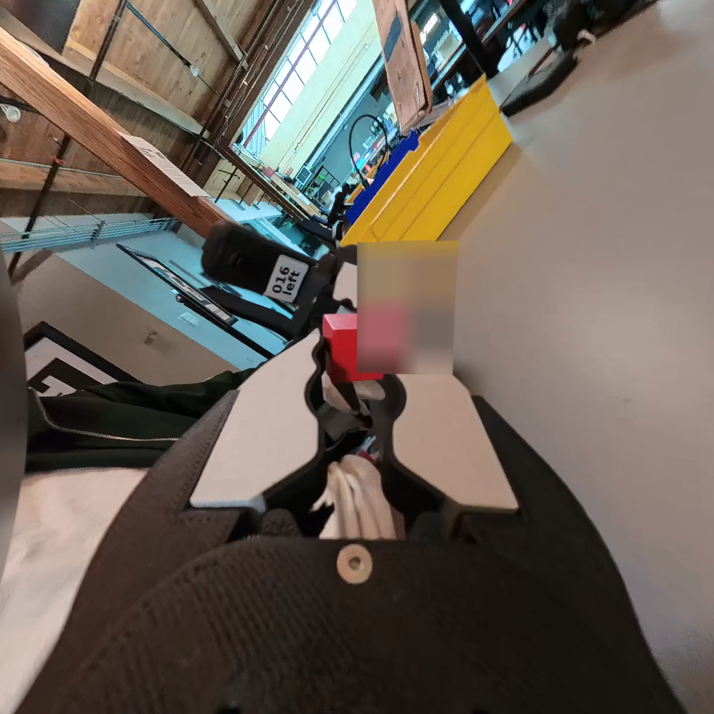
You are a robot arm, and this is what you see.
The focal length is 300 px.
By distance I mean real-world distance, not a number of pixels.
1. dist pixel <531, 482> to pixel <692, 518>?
10.0 cm
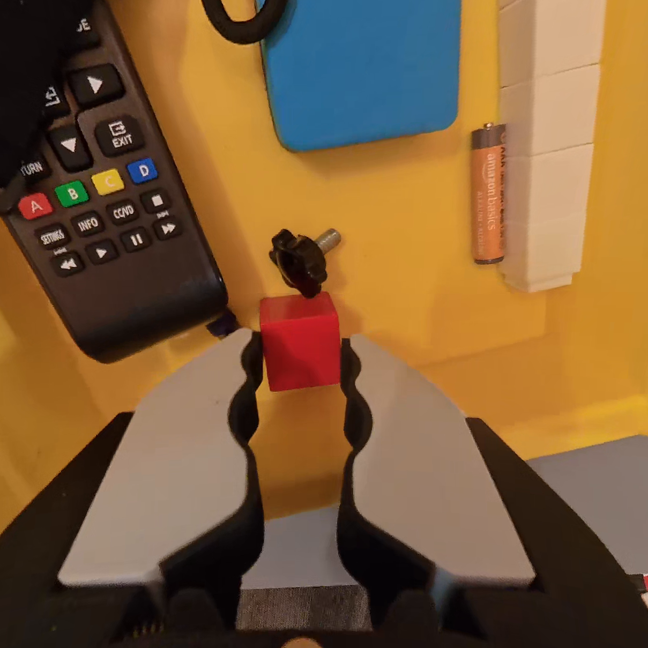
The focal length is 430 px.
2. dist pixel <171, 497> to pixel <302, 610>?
129.4 cm
